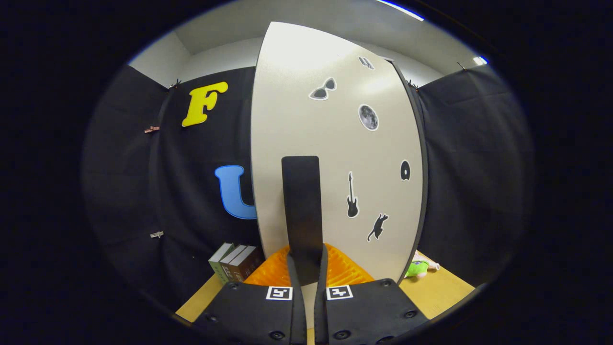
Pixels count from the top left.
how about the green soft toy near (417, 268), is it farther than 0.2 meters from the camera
yep
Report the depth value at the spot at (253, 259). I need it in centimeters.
44.4 centimeters
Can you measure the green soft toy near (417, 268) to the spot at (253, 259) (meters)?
0.582 meters
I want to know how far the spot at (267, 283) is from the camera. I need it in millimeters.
76 millimeters
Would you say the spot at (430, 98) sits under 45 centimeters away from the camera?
nope
